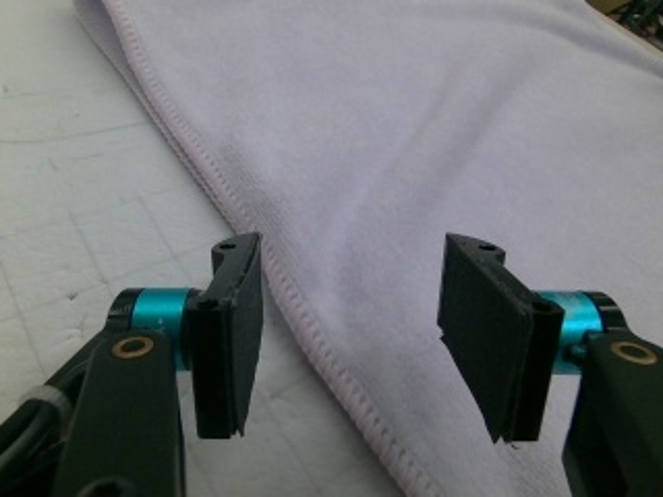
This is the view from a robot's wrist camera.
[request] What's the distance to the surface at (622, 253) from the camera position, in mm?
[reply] 192 millimetres or so.
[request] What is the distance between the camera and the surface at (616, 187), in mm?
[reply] Approximately 222 millimetres.
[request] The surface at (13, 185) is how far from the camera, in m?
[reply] Around 0.123 metres.
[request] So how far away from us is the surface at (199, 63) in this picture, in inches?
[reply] Approximately 7.0 inches.
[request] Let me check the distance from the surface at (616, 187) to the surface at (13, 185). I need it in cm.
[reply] Just about 24.8 centimetres.
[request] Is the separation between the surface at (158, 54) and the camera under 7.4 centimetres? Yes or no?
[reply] no
